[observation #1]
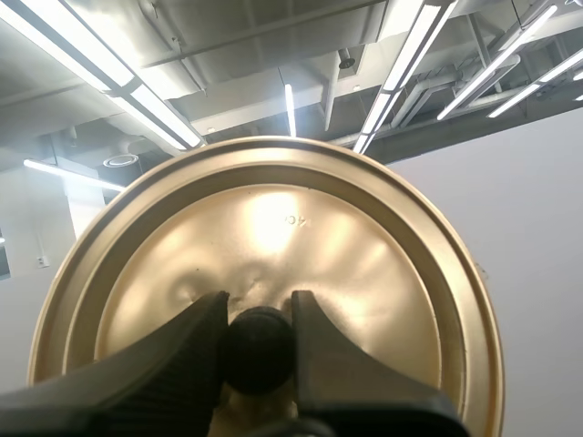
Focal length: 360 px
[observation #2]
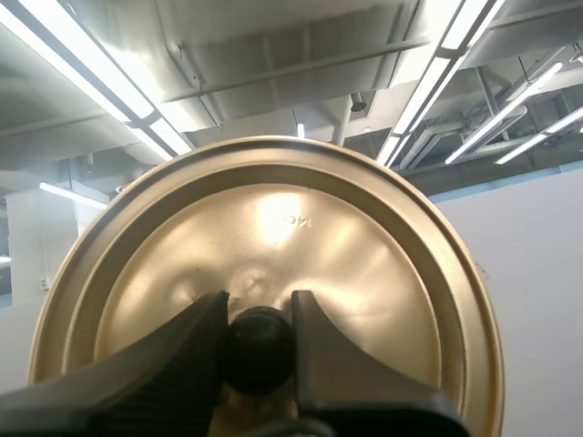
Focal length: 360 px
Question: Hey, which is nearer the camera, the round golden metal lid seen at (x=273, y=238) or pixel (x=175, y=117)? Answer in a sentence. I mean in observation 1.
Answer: In the comparison between the round golden metal lid seen at (x=273, y=238) and pixel (x=175, y=117), the closer to the camera is the round golden metal lid seen at (x=273, y=238).

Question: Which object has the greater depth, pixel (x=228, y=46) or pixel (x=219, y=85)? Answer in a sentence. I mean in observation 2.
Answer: Comparing pixel (x=228, y=46) with pixel (x=219, y=85), the object at greater depth is pixel (x=219, y=85).

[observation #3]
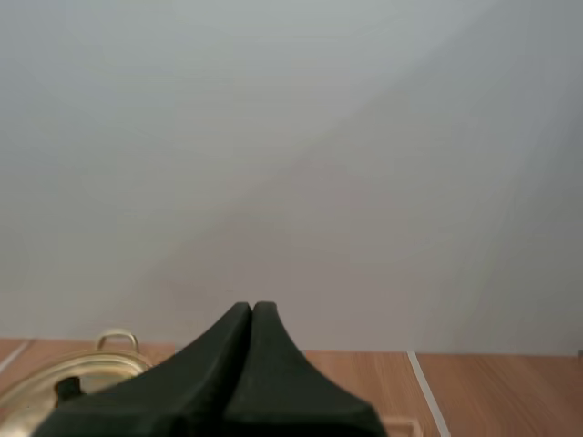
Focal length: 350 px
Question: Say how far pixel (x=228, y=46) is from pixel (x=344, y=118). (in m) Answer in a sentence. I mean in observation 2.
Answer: A string stretched from pixel (x=228, y=46) to pixel (x=344, y=118) would measure 1.61 m.

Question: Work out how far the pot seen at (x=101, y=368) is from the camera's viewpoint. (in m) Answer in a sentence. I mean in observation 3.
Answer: The camera is separated from the pot seen at (x=101, y=368) by 0.41 m.

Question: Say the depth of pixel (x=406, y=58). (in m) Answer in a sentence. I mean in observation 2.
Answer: The estimated depth of pixel (x=406, y=58) from the camera is 2.27 m.

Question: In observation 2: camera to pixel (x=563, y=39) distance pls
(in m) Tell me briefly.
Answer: Measured from the camera, pixel (x=563, y=39) is 2.47 m away.

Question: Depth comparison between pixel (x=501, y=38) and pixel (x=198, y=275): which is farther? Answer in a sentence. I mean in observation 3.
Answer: When pixel (x=501, y=38) and pixel (x=198, y=275) are compared by camera distance, the farther is pixel (x=198, y=275).

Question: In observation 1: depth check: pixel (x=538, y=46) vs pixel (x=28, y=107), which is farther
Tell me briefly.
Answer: For pixel (x=538, y=46) versus pixel (x=28, y=107), the deeper object is pixel (x=538, y=46).

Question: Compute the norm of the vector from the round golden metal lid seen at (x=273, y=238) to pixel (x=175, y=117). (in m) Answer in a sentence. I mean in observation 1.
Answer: The real-world distance between the round golden metal lid seen at (x=273, y=238) and pixel (x=175, y=117) is approximately 2.66 m.

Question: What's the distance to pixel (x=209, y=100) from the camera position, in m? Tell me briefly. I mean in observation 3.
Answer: From the lens, pixel (x=209, y=100) is about 0.45 m away.

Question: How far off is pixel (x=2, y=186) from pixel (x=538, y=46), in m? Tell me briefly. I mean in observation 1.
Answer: The estimated distance from pixel (x=2, y=186) to pixel (x=538, y=46) is 6.14 m.

